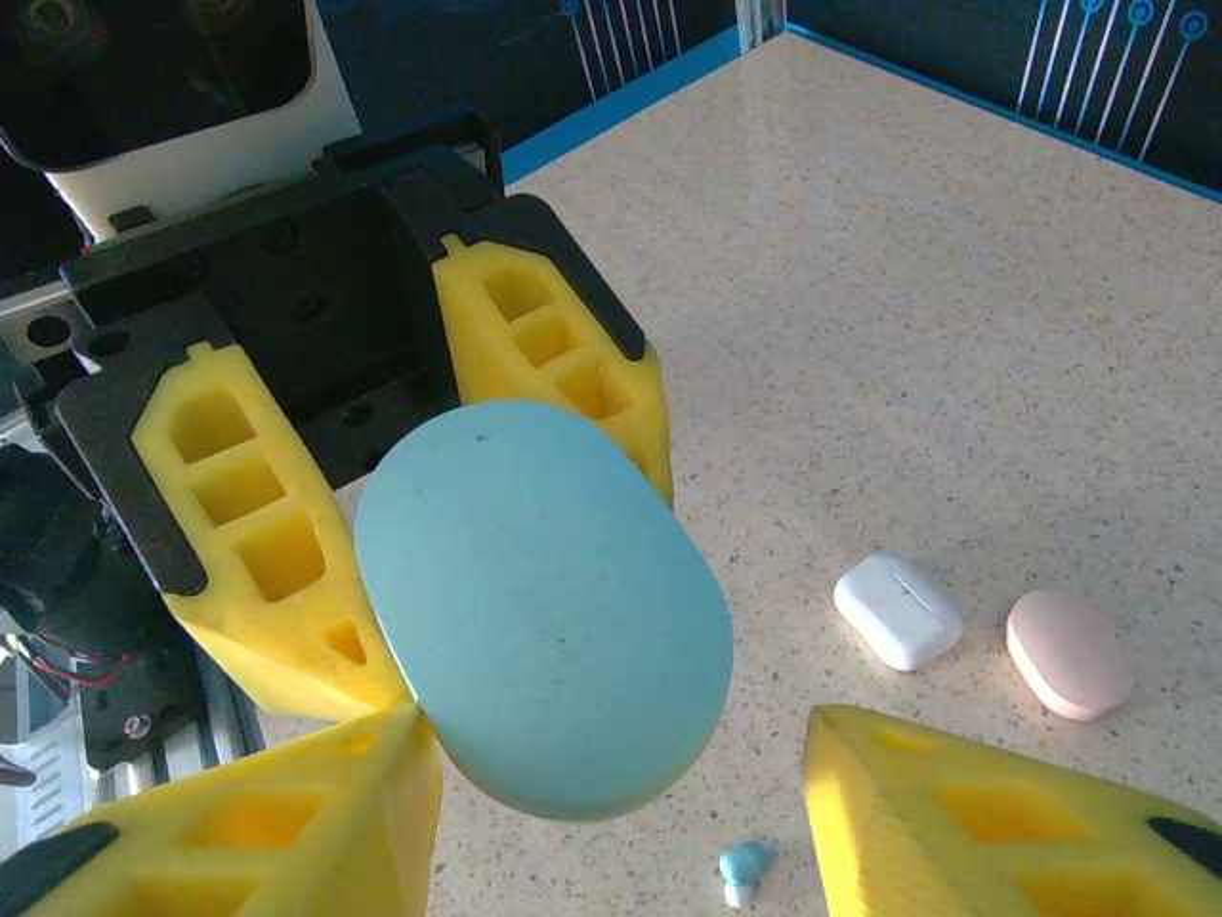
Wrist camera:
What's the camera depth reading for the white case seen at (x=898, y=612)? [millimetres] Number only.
368
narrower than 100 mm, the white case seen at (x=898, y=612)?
yes
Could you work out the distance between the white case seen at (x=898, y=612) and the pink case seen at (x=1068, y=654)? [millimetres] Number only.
74
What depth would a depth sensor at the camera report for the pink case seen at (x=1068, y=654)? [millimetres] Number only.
334
